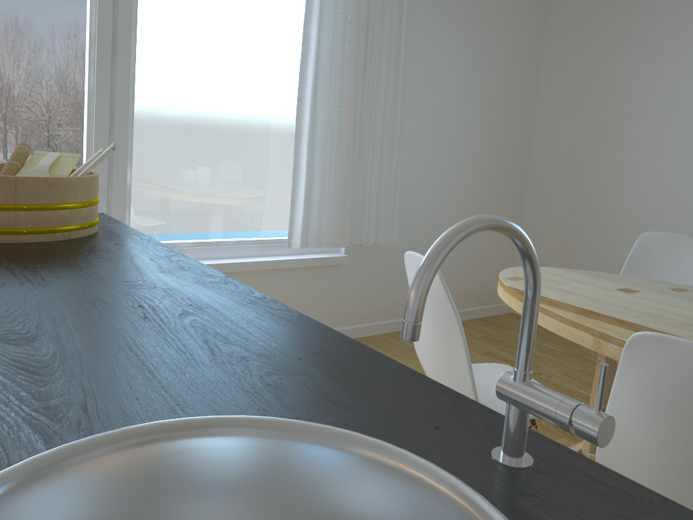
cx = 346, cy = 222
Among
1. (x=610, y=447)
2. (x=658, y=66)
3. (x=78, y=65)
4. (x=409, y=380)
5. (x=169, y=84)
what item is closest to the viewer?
(x=409, y=380)

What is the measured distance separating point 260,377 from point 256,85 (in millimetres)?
2740

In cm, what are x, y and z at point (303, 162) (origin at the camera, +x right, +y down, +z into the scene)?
(-23, -33, 327)

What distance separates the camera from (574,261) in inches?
168

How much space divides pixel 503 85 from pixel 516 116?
0.27m

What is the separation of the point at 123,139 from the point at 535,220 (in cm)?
304

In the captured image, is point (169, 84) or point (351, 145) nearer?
point (169, 84)

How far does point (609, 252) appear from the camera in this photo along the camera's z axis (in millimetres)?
4070

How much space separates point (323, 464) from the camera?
1.74ft

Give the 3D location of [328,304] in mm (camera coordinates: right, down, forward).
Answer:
(-108, 496, 3615)

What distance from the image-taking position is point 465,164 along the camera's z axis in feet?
13.6

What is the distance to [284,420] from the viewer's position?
545 mm

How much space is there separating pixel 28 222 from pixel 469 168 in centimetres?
332

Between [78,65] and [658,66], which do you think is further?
[658,66]

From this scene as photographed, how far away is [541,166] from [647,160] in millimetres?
786

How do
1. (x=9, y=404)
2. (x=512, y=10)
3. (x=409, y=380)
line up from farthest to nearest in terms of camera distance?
(x=512, y=10), (x=409, y=380), (x=9, y=404)

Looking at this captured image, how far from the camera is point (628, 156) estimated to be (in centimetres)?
396

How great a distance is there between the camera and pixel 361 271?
373 centimetres

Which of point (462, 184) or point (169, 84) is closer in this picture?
point (169, 84)

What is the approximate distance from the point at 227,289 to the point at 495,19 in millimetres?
3650

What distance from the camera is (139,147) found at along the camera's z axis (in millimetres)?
2889

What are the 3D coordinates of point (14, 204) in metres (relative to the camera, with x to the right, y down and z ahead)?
(-0.68, -0.04, 1.22)

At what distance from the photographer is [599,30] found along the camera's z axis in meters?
4.11
